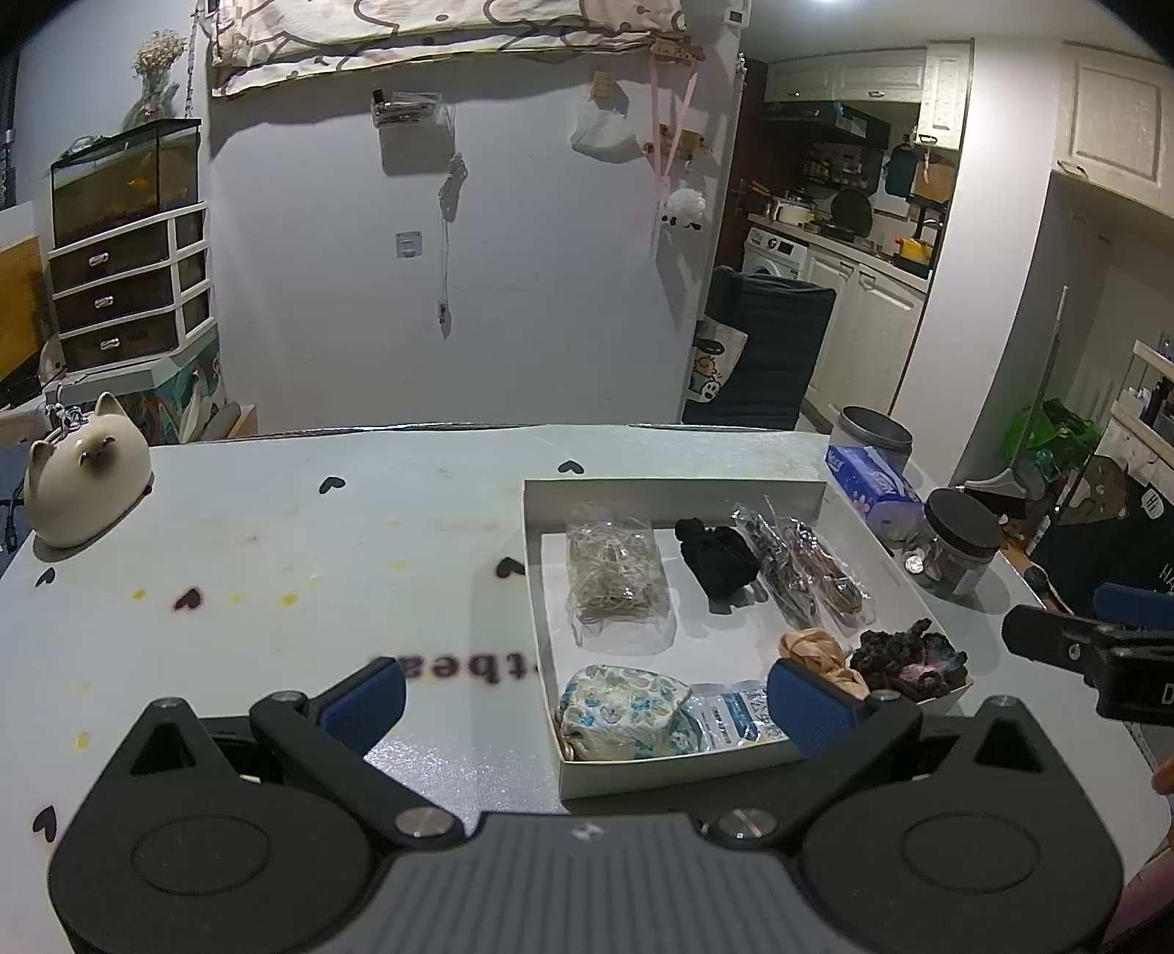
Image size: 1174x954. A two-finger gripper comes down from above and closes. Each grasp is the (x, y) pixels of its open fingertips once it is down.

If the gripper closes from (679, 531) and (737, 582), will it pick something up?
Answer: No

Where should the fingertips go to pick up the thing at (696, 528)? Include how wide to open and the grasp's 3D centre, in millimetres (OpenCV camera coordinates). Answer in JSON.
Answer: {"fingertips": [[677, 583], [766, 576]], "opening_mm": 87, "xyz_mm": [118, 38, 461]}

